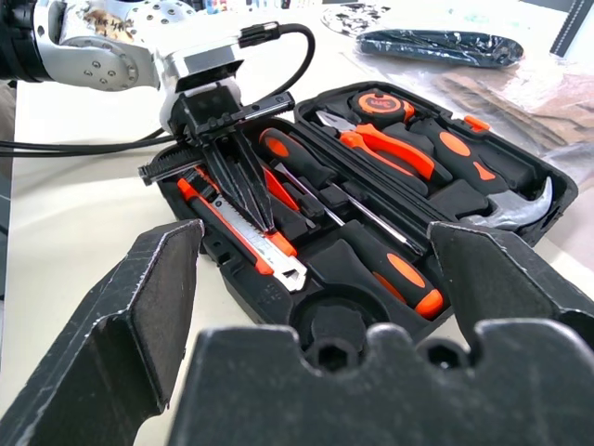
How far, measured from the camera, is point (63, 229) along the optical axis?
0.921ft

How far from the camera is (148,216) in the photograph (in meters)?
0.291

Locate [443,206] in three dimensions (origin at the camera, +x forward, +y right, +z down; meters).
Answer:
(0.283, 0.116, -0.011)

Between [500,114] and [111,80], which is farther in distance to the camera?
[500,114]

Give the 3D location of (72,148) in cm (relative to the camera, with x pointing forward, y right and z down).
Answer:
(34.7, -21.0, -7.0)

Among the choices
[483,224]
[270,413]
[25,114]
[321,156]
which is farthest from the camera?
[25,114]

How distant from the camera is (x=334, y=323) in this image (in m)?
0.215

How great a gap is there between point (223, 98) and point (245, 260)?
0.118 meters

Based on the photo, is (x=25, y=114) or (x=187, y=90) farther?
(x=25, y=114)

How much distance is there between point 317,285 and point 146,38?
8.18 inches

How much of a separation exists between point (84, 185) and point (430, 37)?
47.7 cm

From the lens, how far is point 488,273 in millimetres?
74

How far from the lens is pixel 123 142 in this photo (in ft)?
1.207

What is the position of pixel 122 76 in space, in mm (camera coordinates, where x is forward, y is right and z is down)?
(275, -130, -109)

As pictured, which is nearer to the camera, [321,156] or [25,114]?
[321,156]

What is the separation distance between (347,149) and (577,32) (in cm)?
73.5

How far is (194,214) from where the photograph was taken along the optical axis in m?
0.267

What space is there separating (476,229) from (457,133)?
321 mm

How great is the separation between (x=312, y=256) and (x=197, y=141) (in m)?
0.120

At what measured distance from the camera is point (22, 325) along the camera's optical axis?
0.224m

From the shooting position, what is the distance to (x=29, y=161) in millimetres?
339

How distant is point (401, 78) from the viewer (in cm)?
50.9

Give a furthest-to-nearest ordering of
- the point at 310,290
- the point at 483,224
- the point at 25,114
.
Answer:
1. the point at 25,114
2. the point at 483,224
3. the point at 310,290
